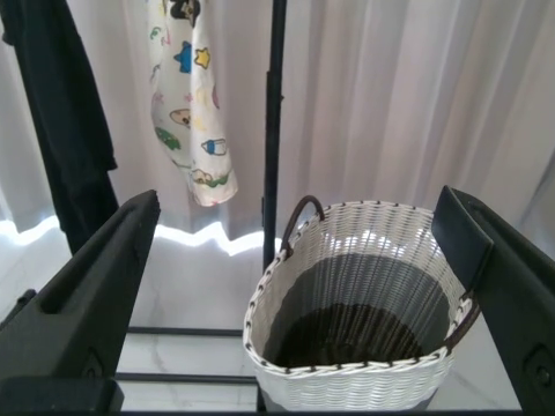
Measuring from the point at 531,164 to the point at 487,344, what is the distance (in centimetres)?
59.7

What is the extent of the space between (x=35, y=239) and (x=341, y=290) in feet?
3.39

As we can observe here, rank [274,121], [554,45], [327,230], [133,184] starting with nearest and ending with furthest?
1. [274,121]
2. [327,230]
3. [554,45]
4. [133,184]

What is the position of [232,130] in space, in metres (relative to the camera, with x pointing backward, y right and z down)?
(-1.139, -0.135, -0.239)

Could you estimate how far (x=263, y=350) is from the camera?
64.5 centimetres

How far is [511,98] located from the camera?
107.5 centimetres

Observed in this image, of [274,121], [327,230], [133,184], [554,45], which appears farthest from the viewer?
[133,184]

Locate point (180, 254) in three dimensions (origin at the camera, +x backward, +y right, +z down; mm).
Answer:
(-1253, -325, 158)

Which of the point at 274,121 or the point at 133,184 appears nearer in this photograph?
the point at 274,121

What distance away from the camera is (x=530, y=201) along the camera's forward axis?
127.9cm

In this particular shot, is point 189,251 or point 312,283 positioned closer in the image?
point 312,283

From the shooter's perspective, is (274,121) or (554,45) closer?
(274,121)

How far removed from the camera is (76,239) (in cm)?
68.5

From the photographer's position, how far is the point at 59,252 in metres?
1.20

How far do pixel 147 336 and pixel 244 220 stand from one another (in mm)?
492

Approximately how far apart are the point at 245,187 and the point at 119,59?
53.2 cm

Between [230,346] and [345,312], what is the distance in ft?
1.05

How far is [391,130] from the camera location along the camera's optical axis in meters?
1.12

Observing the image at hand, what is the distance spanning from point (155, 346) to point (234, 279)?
31.4 centimetres

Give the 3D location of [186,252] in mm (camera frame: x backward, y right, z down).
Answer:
(-1267, -309, 152)

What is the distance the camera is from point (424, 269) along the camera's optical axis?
843 mm

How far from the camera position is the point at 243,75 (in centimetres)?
104.9

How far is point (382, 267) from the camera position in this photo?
88.5cm
